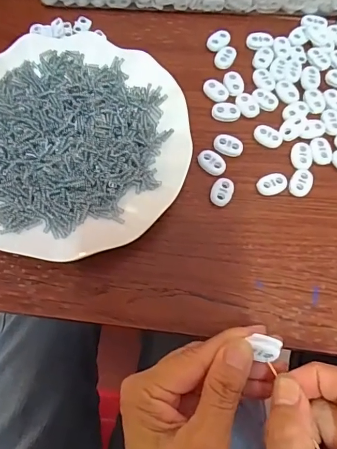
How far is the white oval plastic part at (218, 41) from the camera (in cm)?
35.2
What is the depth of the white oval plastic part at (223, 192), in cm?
30.2
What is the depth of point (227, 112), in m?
0.324
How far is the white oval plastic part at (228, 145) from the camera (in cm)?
31.7
